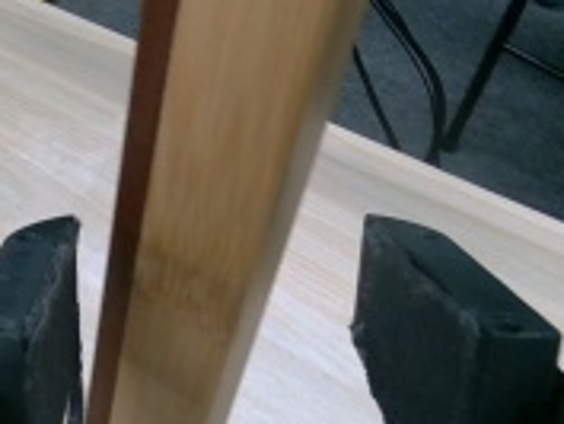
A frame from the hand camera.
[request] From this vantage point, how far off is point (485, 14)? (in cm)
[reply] 146.7 cm
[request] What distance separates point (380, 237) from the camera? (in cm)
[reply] 9.7 cm
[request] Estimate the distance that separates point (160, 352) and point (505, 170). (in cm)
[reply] 118.3 cm
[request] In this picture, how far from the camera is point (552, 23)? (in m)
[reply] 1.465 m
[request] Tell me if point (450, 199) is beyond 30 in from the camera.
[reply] no
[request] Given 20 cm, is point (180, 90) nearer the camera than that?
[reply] yes
